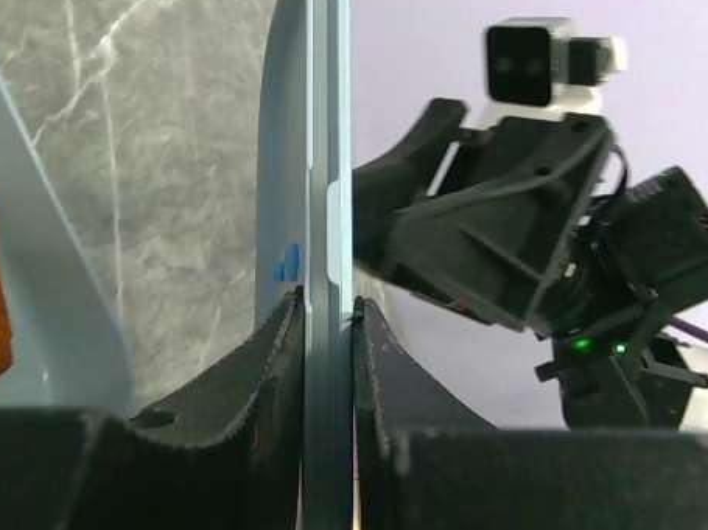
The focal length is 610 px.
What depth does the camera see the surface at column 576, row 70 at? 11.9 in
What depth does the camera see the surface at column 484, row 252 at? 9.8 in
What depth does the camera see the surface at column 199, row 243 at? 15.0 in
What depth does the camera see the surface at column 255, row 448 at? 2.8 in
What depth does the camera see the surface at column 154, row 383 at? 12.2 in
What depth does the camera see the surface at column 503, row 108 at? 12.8 in
